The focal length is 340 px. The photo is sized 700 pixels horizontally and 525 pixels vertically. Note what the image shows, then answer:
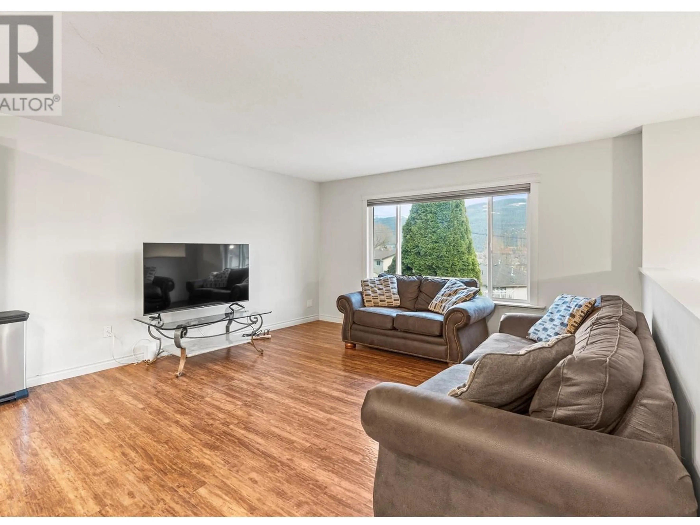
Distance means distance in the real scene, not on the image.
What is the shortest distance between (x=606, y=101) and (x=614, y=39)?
3.34 ft

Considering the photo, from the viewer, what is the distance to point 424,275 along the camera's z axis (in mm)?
5230

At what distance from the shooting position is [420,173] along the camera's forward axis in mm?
5094

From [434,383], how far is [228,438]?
4.64 ft

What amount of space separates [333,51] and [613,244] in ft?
11.5

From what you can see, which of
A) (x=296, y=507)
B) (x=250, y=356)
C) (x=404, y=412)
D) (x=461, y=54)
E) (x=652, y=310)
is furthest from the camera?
(x=250, y=356)

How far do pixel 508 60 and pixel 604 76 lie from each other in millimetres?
777

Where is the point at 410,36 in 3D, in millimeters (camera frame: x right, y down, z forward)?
(340, -1260, 1922)

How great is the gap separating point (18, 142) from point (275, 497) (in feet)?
12.4

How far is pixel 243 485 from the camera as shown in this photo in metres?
1.83

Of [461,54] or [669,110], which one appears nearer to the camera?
[461,54]

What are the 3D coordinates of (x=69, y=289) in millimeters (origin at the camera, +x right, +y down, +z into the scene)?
(-2809, 276, 3480)

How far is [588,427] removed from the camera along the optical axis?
118cm

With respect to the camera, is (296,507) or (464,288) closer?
(296,507)

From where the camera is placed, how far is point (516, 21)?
178cm

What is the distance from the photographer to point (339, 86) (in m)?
2.53

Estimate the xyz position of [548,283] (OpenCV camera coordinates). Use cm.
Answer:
(236, 26, 406)

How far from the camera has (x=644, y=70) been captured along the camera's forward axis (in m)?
2.26

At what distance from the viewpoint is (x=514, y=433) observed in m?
1.15

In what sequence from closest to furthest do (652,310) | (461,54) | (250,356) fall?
(461,54) < (652,310) < (250,356)

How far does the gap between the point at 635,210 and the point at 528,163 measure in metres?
1.20

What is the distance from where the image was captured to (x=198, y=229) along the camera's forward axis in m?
4.53

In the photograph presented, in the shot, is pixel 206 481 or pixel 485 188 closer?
pixel 206 481
